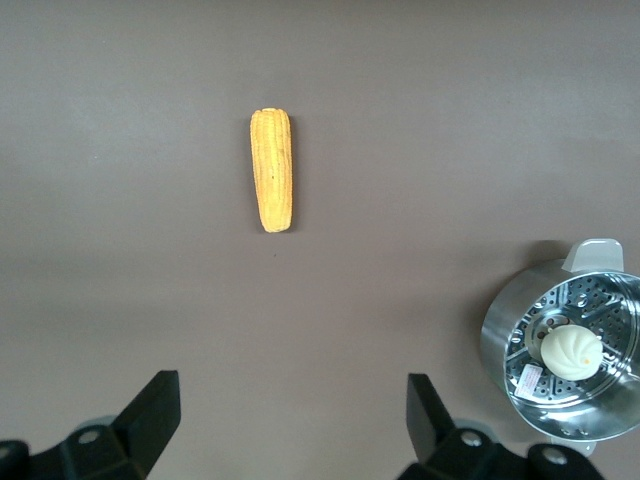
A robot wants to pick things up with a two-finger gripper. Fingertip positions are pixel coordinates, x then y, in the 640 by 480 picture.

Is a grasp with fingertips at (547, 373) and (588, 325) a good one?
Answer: Yes

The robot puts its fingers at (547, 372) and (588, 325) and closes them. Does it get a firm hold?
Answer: Yes

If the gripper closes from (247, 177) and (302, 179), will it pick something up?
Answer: Yes

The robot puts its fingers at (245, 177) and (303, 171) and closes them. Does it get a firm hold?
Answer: Yes

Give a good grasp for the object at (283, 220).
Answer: [[248, 172], [299, 171]]

